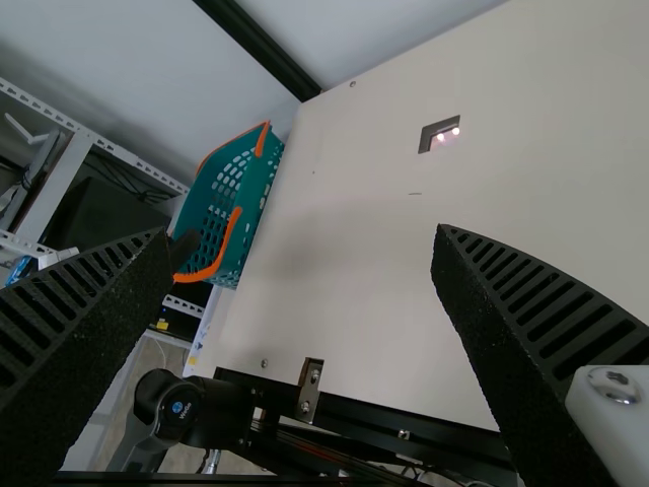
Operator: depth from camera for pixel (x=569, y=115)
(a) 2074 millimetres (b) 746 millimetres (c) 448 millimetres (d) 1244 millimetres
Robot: c
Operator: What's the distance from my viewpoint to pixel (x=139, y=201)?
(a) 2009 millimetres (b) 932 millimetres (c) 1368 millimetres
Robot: c
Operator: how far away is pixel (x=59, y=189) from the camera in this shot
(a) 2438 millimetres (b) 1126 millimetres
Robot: b
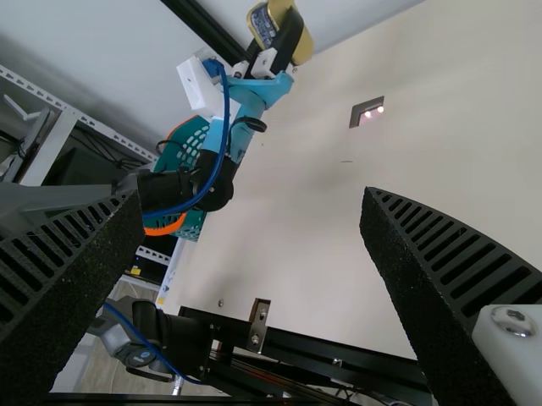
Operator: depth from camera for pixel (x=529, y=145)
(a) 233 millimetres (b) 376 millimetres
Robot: b
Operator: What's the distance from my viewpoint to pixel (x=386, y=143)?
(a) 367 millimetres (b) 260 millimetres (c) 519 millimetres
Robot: c
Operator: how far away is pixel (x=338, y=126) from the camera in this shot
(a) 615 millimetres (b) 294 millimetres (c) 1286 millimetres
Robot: a
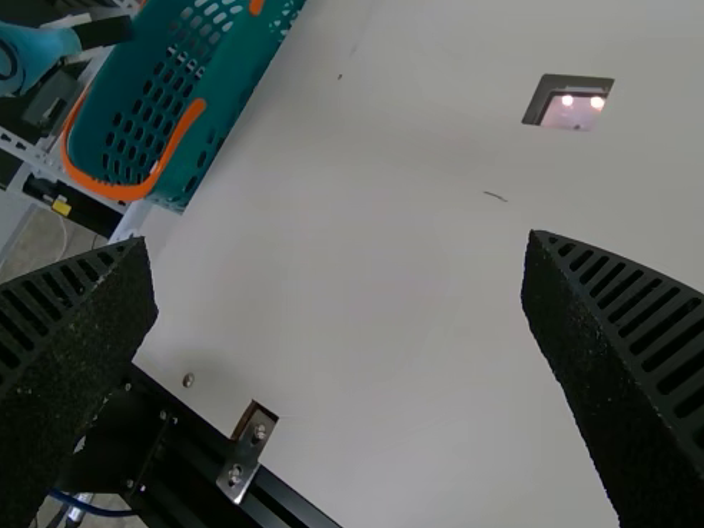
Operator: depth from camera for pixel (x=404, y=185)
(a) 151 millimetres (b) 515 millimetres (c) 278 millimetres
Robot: b
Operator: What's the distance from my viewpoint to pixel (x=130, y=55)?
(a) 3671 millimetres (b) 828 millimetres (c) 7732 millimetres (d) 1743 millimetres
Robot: b
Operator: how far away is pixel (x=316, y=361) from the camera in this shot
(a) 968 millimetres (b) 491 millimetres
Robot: b
